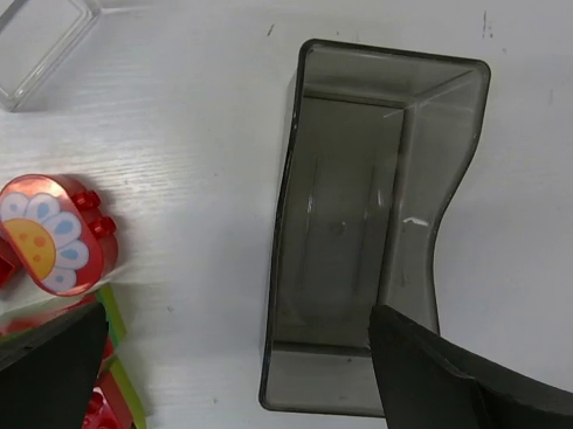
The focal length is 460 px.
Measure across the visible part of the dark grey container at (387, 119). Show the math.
Real size ≈ 15.9 cm
Edge pixels: (347, 414), (394, 49)
Apparent size = √((394 - 347)² + (414 - 49)²) = 368 px
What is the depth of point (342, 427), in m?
0.28
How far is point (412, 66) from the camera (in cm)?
19.4
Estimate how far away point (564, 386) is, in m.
0.28
